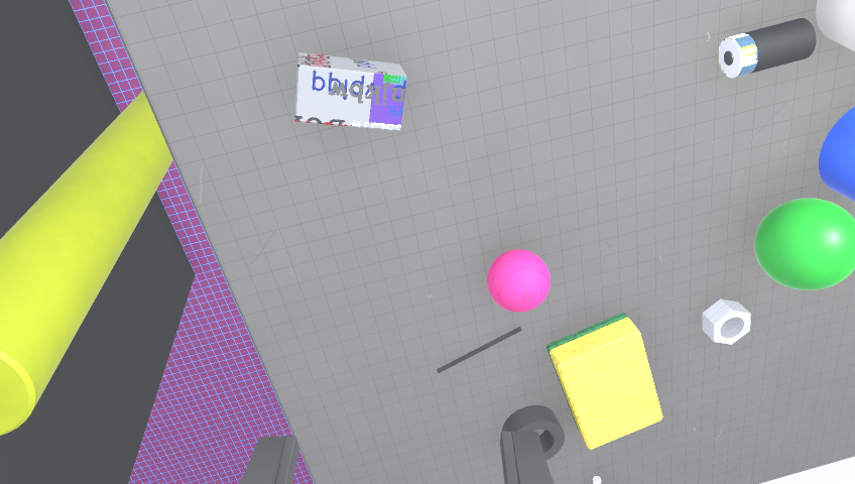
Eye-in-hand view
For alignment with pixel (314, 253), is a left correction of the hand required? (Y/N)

Y

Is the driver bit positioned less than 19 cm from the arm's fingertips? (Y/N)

N

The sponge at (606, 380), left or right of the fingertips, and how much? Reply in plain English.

From here, 15.0 cm to the right.

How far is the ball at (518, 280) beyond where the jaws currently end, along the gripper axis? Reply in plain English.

24.1 cm.

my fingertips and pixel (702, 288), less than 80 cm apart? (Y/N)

Y

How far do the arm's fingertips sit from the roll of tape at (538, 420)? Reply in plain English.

The fingertips are 40.9 cm from the roll of tape.

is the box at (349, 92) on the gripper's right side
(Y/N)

N

